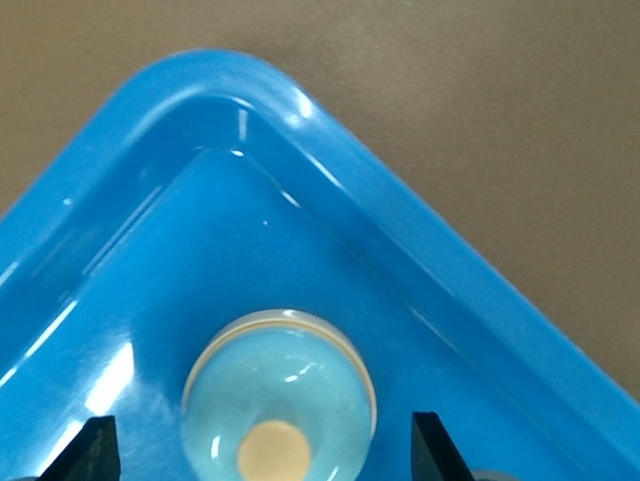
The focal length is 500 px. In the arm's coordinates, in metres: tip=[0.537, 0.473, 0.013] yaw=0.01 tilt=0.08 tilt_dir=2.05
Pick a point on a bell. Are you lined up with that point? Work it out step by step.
Bell: at (278, 426)
Where the gripper would land: (264, 423)
Error right in the image ≈ 0.006 m
Error up in the image ≈ 0.008 m
Image right, in the arm's axes = (cos(yaw), sin(yaw)) = (cos(0.01), sin(0.01)) = (1.000, 0.010)
Image up, in the arm's axes = (-sin(yaw), cos(yaw)) = (-0.010, 1.000)
Move = error right · image right + error up · image up = 0.006 · (1.000, 0.010) + 0.008 · (-0.010, 1.000) = (0.006, 0.008) m
Goal = tip + move = (0.537, 0.473) + (0.006, 0.008) = (0.543, 0.481) m
Length of the move = √(0.006² + 0.008²) = 0.010 m
Lined up (within 0.02 m)? 0.010 < 0.02, so yes
